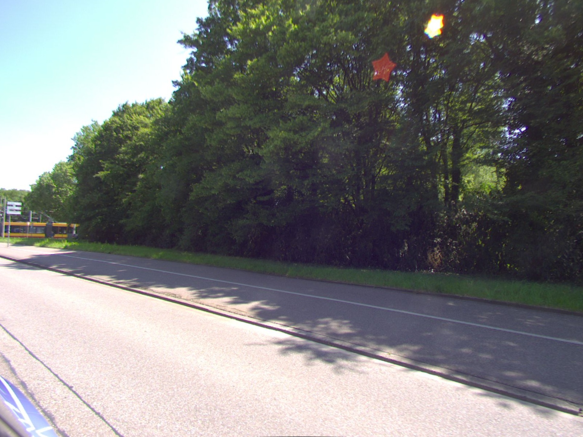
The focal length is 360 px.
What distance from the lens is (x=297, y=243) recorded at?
59.5 ft

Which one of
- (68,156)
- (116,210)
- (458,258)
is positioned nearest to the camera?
(458,258)

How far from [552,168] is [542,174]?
4.93ft

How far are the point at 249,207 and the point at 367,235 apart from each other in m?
6.33

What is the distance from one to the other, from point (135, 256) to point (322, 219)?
34.0ft

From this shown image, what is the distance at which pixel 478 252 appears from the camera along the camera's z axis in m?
13.9

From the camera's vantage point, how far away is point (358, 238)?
17.9 m

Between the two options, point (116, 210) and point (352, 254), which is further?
point (116, 210)

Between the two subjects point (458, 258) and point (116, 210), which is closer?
point (458, 258)

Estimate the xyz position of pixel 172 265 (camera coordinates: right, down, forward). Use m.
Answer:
(-4.87, 1.89, 15.13)

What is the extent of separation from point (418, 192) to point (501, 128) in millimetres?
3187

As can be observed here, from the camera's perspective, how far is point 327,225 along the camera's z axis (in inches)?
775

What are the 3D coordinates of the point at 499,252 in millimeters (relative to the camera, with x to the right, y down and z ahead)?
(8100, 1283, 13912)

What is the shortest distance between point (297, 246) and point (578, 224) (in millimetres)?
12150

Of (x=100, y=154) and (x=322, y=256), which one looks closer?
(x=322, y=256)

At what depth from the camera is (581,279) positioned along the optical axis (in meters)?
11.2

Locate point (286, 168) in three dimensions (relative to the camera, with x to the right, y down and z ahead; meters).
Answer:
(-0.19, -1.83, 13.59)

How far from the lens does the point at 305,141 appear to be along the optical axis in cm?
1163

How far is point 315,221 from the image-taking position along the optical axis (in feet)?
68.0

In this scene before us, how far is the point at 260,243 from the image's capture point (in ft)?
71.1

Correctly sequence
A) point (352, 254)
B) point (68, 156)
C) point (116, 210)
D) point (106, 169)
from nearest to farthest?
point (352, 254), point (106, 169), point (116, 210), point (68, 156)

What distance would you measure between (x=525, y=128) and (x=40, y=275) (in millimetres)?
18898

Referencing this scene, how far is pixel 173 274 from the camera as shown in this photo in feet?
40.4
